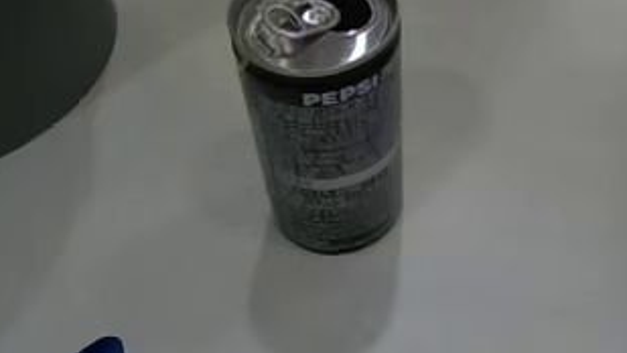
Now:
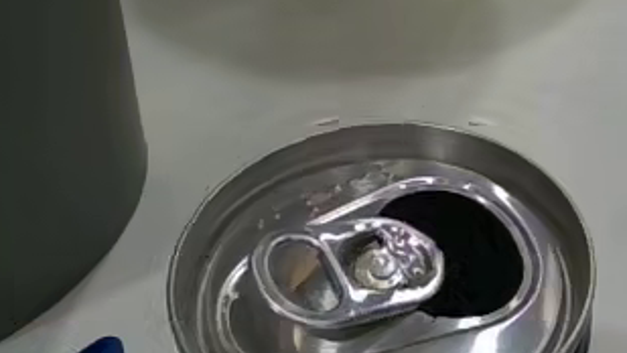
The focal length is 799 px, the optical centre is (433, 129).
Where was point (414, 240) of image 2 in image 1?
[326, 5]
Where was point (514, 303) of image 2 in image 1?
[369, 23]
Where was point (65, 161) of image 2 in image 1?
[83, 1]
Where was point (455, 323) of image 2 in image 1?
[346, 33]
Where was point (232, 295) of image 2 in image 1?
[255, 33]
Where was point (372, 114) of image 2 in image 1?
out of view
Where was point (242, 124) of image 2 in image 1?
out of view
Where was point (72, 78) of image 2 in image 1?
out of view
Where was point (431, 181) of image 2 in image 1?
out of view
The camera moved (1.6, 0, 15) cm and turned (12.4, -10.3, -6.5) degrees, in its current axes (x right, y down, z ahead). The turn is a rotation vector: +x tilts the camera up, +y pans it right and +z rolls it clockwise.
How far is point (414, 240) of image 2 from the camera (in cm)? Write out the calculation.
Match in image 1: (326, 5)
Lens distortion: small
Without the rotation = (326, 5) rotated by (-12.4, 10.3, 6.5) degrees = (476, 176)
Disparity in y = 176 - 240 = -64 px
Pixels from centre = 176 - 129 = 47 px
Depth = (focal length * move down - pixels from centre * move ahead) / disparity = (799 * 0 - 47 * 15) / (-64) = (0 - 705) / (-64) = -705 / (-64) = 11.0 cm
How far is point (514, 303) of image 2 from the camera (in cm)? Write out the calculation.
Match in image 1: (369, 23)
Lens distortion: small
Without the rotation = (369, 23) rotated by (-12.4, 10.3, 6.5) degrees = (516, 198)
Disparity in y = 198 - 303 = -105 px
Pixels from centre = 198 - 129 = 69 px
Depth = (focal length * move down - pixels from centre * move ahead) / disparity = (799 * 0 - 69 * 15) / (-105) = (0 - 1035) / (-105) = -1035 / (-105) = 9.9 cm
